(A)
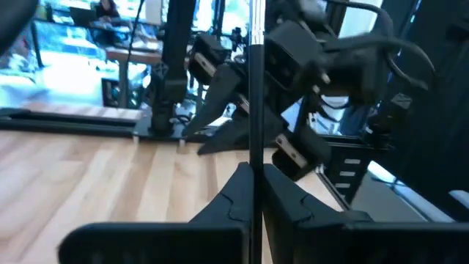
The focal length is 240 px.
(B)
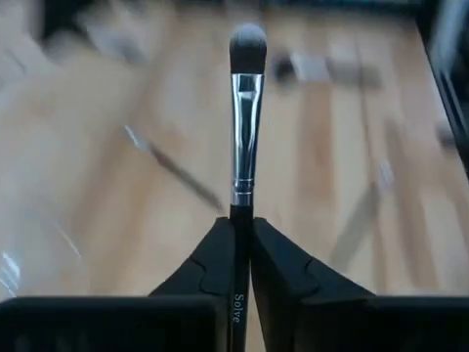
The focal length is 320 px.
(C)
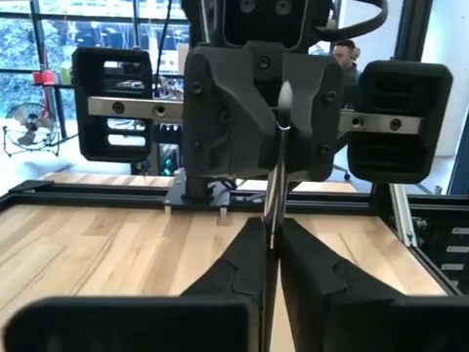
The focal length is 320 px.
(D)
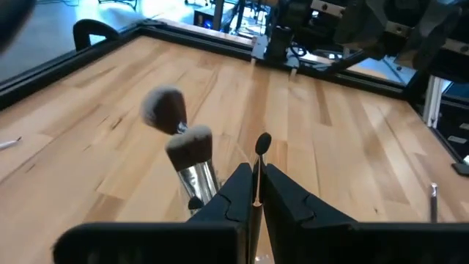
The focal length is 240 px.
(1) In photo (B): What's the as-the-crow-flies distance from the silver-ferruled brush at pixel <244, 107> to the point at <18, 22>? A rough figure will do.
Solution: 0.59 m
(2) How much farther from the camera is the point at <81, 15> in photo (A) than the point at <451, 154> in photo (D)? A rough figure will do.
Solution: 2.62 m
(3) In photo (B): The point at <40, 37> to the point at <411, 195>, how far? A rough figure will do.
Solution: 0.56 m
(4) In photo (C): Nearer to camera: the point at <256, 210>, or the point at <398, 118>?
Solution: The point at <398, 118>
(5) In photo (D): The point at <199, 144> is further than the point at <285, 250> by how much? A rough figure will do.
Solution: 0.12 m
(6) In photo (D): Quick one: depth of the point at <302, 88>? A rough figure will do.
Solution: 0.56 m
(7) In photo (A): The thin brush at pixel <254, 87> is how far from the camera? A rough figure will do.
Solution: 0.10 m
